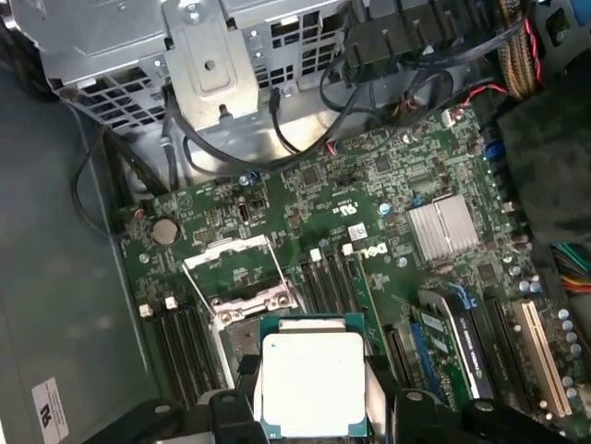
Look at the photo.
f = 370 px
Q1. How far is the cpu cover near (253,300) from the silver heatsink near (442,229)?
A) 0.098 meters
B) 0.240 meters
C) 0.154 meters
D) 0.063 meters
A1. C) 0.154 meters

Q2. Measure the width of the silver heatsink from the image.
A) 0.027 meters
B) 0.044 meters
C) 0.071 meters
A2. B) 0.044 meters

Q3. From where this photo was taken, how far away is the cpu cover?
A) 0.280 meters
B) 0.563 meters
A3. A) 0.280 meters

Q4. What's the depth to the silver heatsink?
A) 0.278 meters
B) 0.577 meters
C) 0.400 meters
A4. A) 0.278 meters

